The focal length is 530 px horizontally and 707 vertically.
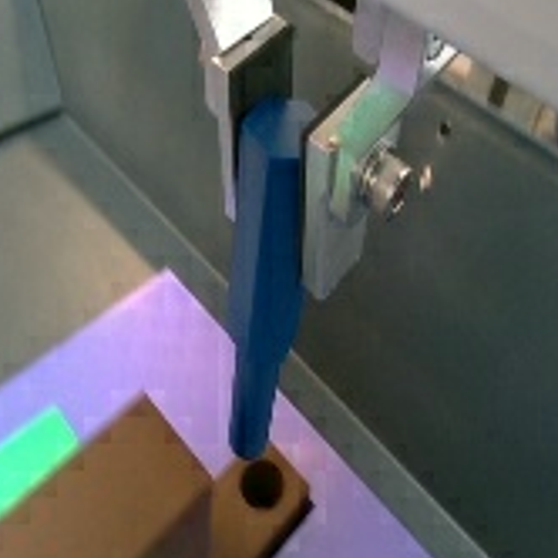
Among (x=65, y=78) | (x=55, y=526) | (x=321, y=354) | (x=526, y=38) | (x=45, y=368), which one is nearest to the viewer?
(x=526, y=38)

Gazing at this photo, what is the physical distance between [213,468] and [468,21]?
0.613ft

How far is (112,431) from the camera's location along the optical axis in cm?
14.1

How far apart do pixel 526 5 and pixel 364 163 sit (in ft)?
0.172

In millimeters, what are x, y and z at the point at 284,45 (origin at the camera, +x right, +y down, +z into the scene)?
(1, -46, 141)

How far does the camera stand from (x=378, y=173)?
4.64 inches

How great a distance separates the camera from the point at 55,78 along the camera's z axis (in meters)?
0.468

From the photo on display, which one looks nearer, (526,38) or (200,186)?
(526,38)

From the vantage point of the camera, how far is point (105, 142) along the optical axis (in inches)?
17.32

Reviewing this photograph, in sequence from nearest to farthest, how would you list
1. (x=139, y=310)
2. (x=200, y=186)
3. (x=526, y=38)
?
(x=526, y=38), (x=139, y=310), (x=200, y=186)

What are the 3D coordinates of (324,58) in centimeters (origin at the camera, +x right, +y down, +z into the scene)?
(2.5, -9.2, 30.4)

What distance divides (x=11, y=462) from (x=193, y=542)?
0.063 metres

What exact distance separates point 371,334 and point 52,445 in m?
0.193

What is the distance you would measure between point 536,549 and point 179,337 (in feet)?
0.656

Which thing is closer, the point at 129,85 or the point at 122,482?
the point at 122,482

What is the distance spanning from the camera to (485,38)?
7.1cm

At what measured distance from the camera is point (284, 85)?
0.146 metres

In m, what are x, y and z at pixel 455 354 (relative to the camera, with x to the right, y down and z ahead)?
(0.093, 0.030, 0.278)

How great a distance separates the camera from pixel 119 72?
41.3cm

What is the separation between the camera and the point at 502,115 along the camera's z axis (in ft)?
0.816

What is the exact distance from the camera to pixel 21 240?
1.222 ft

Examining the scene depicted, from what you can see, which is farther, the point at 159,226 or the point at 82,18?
the point at 82,18

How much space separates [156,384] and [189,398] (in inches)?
0.68
